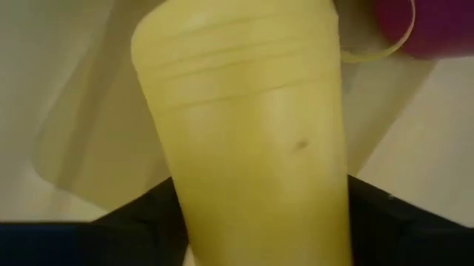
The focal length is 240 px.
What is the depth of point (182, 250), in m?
0.08
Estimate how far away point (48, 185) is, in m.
0.12
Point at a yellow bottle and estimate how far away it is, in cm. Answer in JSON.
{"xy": [235, 58], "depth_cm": 5.8}
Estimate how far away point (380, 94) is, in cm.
13.7
